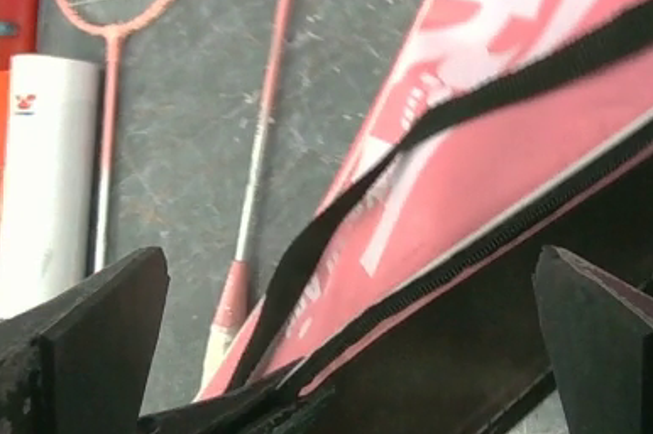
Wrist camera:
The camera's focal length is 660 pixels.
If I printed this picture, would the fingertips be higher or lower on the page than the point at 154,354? higher
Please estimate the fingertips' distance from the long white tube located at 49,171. approx 17.1 in
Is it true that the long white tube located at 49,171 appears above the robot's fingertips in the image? yes
